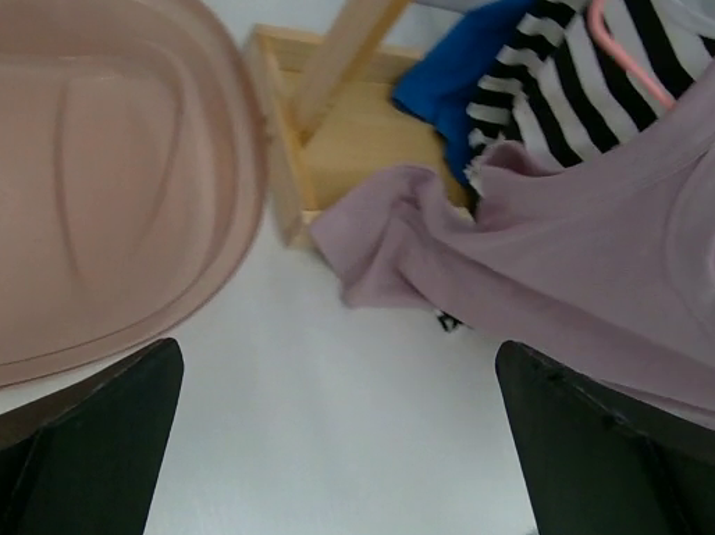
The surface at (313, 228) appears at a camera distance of 492 mm.
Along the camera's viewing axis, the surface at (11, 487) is 72 mm out.
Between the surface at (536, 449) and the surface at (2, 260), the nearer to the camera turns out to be the surface at (536, 449).
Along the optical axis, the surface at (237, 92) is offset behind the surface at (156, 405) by 322 mm.
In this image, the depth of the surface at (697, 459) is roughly 69 mm.
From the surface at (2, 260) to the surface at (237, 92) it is 223 mm.
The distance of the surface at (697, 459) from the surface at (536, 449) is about 54 mm.
